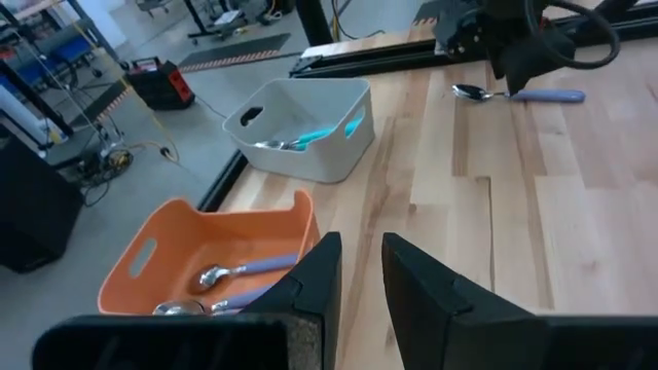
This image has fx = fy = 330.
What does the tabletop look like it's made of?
The tabletop seems to be made of wood.

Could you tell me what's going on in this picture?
A black gripper is over a wooden table with an orange bin and a light grey bin holding utensils, a spoon lying on the table, and a workshop-like room behind.

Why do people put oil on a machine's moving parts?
Oil reduces friction and wear between the moving parts.

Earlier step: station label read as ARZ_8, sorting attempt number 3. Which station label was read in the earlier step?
The station label was ARZ_8.

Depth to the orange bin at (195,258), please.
0.412 m.

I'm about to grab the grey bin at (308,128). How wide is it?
0.218 m.

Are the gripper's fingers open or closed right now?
The gripper is partly open, with a gap between its fingers.

